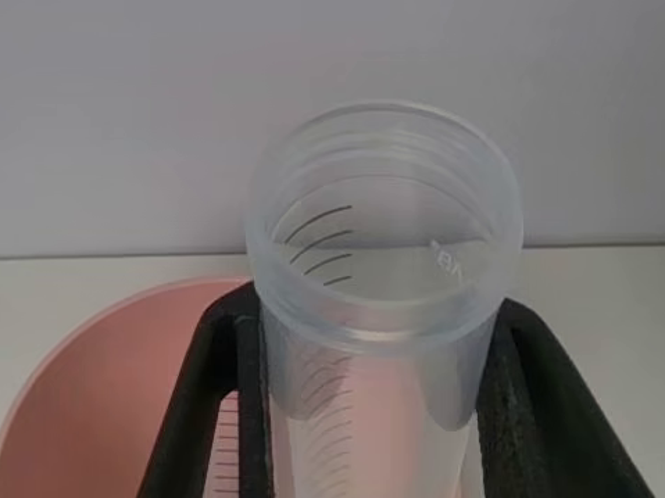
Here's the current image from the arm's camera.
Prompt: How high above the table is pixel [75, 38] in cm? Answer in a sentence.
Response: Relative to the table, the height of pixel [75, 38] is 12.6 cm.

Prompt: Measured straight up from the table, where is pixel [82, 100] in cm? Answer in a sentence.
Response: Pixel [82, 100] is 9.7 cm above the table.

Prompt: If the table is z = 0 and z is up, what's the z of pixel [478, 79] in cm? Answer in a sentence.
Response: Pixel [478, 79] is 10.1 cm above the table.

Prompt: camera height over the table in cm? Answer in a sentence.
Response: The lens's height over the table is 34.2 cm.

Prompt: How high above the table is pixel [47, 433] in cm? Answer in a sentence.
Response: Pixel [47, 433] is 5.8 cm above the table.

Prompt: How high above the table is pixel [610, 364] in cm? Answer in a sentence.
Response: Pixel [610, 364] is 0.0 cm above the table.

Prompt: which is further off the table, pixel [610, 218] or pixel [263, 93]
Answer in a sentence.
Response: The one that's higher is pixel [263, 93].

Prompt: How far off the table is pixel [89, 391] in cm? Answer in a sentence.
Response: Measured up from the table, pixel [89, 391] is at 5.3 cm.

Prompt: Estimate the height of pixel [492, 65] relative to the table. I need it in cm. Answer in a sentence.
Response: Pixel [492, 65] is 10.7 cm above the table.

